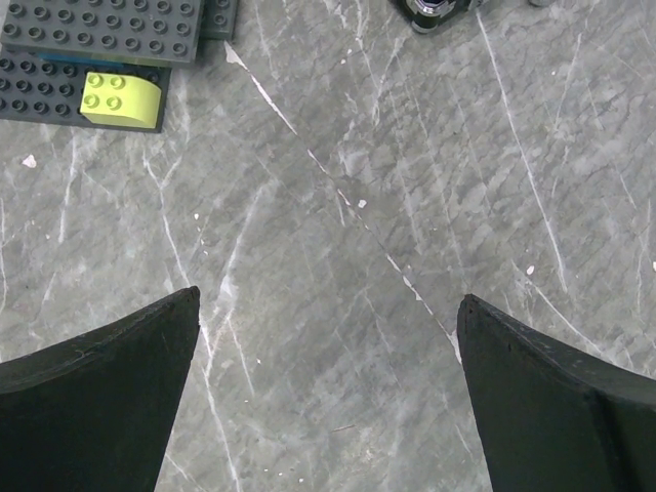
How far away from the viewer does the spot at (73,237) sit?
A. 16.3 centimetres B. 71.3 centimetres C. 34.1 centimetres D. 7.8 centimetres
C
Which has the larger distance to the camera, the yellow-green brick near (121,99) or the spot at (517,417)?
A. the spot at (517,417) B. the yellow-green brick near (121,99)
B
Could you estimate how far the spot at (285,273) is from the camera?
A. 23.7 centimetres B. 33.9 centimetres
B
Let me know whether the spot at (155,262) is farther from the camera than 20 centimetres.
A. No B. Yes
B
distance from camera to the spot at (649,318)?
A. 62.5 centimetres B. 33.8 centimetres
B
